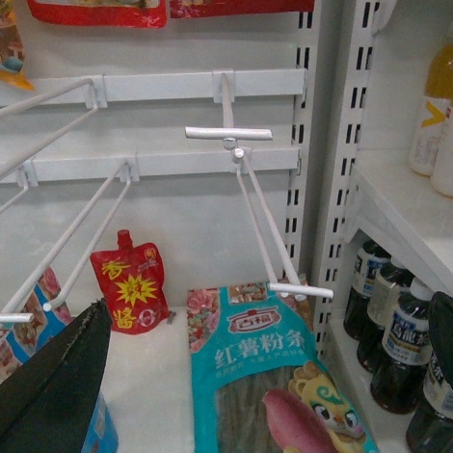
**Robot: what's my move to the teal noodle pack at (267, 397) in my own frame, on all axes? Tell me briefly.**
That's 1.4 in right, 12.9 in down and 8.5 in forward.

